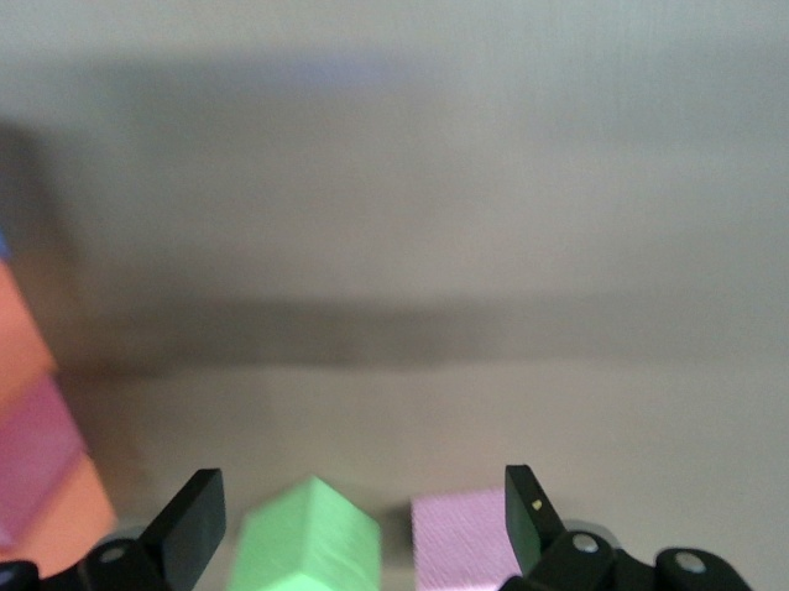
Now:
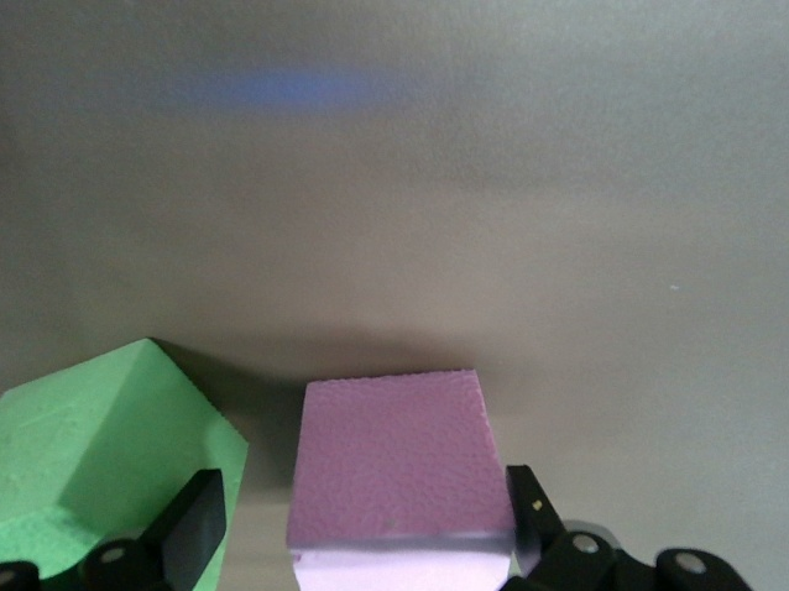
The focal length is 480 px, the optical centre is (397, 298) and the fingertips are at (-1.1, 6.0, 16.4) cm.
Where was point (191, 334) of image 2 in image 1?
[336, 469]
